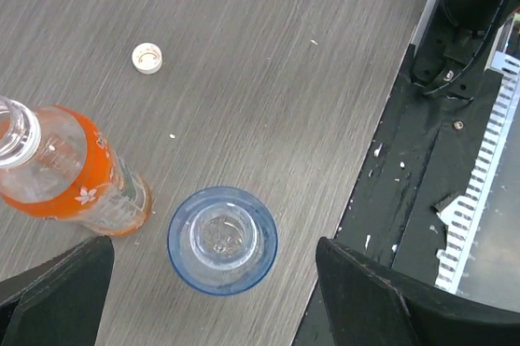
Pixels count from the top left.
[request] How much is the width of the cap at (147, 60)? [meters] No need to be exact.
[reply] 0.03 m
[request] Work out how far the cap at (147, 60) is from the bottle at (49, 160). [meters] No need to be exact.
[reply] 0.25 m
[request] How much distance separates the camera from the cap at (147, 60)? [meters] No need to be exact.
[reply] 0.39 m
